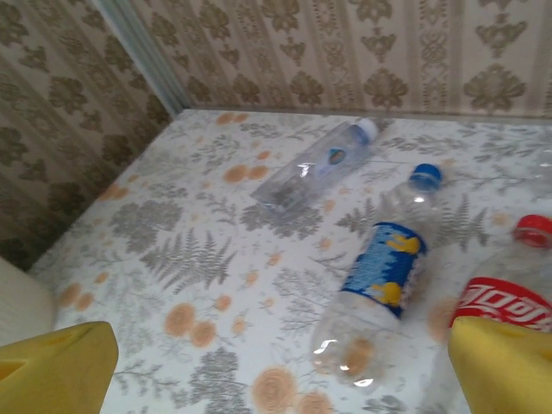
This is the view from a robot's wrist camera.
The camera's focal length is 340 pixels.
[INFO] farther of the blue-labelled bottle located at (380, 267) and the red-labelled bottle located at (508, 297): blue-labelled bottle
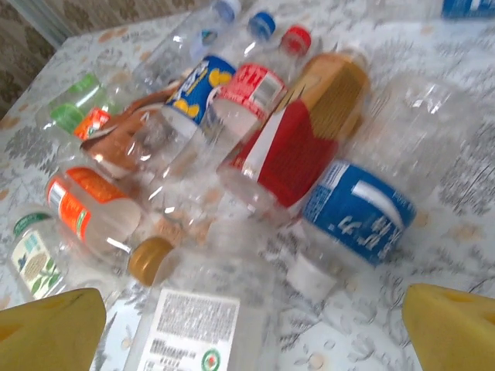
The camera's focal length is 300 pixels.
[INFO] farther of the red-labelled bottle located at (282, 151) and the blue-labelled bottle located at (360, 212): red-labelled bottle
